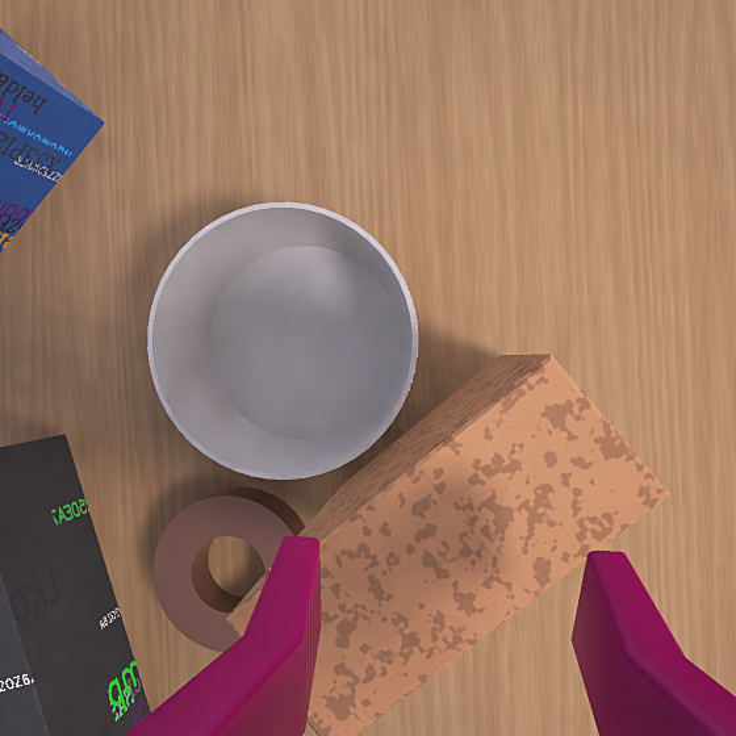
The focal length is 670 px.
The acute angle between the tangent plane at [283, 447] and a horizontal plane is 70°.
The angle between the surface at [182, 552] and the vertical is 90°.
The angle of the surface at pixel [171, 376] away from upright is 5°.
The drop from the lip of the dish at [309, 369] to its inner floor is 3.9 cm.
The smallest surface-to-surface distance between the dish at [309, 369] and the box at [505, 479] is 0.6 cm.
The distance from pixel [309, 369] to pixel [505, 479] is 16.5 cm.
